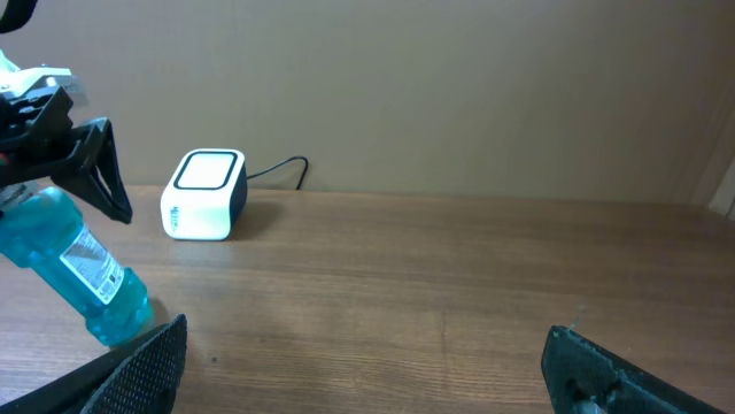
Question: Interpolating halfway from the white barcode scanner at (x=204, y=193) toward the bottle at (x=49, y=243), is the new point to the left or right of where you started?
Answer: left

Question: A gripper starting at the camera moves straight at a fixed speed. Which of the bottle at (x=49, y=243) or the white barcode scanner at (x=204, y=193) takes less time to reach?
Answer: the bottle

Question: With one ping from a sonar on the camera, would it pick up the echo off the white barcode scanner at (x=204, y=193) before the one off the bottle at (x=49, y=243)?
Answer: no

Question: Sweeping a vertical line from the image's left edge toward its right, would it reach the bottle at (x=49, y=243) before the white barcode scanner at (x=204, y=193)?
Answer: yes

